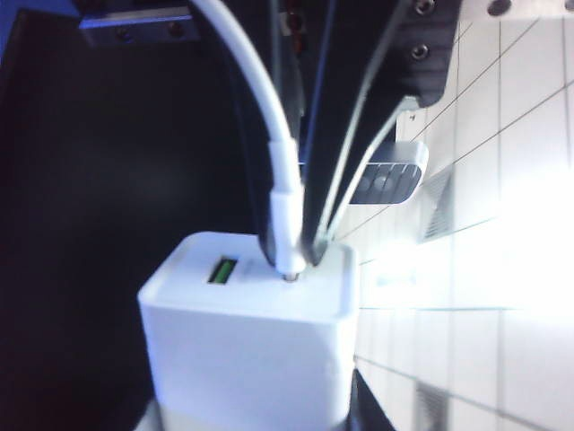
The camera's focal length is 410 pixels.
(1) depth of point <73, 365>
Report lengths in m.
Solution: Looks like 0.385 meters.
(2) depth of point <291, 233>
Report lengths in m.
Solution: Looks like 0.086 meters.
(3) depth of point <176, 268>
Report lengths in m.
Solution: Looks like 0.087 meters.
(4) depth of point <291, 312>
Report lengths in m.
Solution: Looks like 0.076 meters.
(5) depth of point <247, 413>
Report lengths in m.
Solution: Looks like 0.087 meters.
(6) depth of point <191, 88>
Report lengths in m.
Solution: Looks like 0.475 meters.
